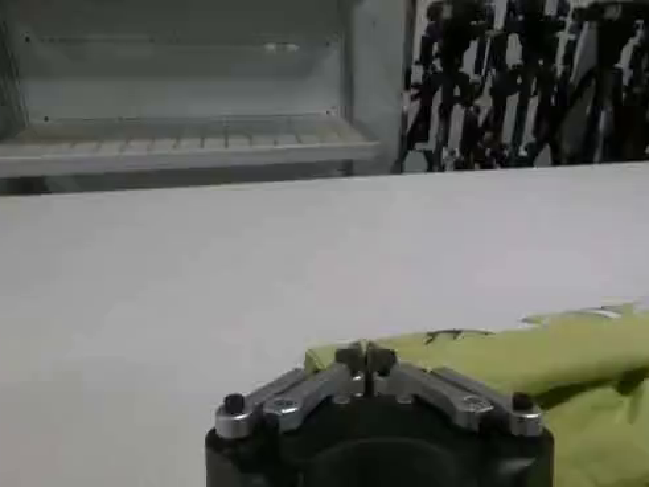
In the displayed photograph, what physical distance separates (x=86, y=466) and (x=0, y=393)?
0.268ft

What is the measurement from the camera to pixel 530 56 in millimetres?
1227

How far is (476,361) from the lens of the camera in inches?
9.80

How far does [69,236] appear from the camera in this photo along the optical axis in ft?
1.392

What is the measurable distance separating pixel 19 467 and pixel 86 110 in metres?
1.229

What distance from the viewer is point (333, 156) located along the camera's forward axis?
40.14 inches

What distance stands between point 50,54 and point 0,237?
95.9 centimetres

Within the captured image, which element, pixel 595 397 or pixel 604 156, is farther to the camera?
pixel 604 156

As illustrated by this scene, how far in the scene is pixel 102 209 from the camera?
485 millimetres

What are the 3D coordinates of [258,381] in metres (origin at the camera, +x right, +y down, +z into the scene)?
(-0.037, 0.078, 0.246)

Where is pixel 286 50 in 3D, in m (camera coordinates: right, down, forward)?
(-0.108, -0.550, 1.256)

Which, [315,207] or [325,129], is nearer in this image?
[315,207]

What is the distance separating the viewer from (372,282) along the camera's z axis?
34.7 cm

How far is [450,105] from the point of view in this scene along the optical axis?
1.138 metres

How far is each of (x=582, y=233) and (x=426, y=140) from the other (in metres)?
0.857

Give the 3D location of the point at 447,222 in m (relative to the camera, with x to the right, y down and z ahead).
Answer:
(0.131, -0.022, 0.461)

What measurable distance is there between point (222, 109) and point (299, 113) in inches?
8.86

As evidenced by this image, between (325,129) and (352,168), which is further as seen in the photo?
(352,168)

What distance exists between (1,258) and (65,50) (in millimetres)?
1003

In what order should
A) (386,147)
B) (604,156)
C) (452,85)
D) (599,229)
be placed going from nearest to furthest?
(599,229), (386,147), (452,85), (604,156)

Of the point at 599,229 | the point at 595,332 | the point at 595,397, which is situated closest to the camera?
the point at 595,397

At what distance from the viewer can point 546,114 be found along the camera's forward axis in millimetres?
1370

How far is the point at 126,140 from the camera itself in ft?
3.473
